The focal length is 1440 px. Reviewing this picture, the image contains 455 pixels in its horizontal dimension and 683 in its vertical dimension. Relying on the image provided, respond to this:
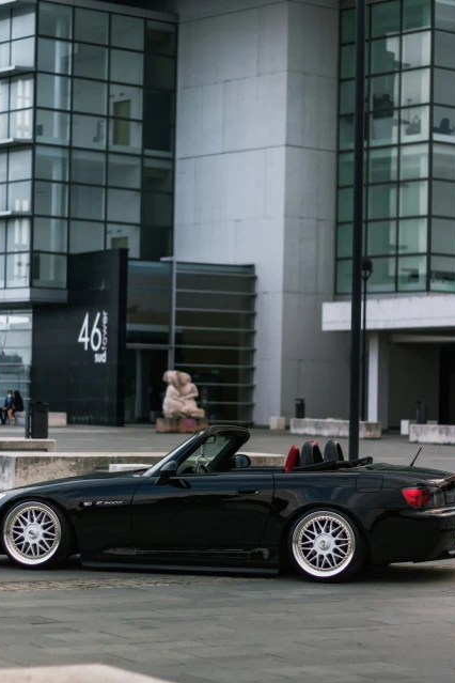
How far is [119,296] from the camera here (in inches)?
1976

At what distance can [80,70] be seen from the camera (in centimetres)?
5449

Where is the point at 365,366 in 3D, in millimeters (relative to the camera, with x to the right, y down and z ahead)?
(5243, 932, 54782)

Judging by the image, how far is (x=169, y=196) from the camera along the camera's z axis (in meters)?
57.1

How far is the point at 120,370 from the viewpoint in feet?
164

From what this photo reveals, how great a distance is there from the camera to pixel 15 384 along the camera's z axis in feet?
181

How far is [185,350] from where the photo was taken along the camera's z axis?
5409cm

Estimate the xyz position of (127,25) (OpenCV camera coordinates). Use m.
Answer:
(-3.81, -12.05, 55.26)

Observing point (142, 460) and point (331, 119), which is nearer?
point (142, 460)

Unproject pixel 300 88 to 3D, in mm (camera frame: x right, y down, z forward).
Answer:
(2701, -9348, 53540)

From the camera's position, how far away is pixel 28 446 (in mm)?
23341

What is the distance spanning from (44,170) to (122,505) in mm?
43715

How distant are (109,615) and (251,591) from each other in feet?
5.66

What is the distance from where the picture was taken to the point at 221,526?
1114 centimetres

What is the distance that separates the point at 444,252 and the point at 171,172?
11.8 meters

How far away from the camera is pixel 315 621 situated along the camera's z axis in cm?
898

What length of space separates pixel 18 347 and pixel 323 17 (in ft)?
55.6

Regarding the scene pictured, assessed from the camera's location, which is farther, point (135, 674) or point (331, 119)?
point (331, 119)

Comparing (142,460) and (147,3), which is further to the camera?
(147,3)

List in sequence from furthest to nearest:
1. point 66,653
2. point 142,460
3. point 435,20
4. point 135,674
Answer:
point 435,20 → point 142,460 → point 66,653 → point 135,674

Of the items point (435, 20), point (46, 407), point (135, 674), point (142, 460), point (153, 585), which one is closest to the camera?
point (135, 674)

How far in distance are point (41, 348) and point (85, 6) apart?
12.9 metres

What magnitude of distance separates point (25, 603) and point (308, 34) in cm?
4608
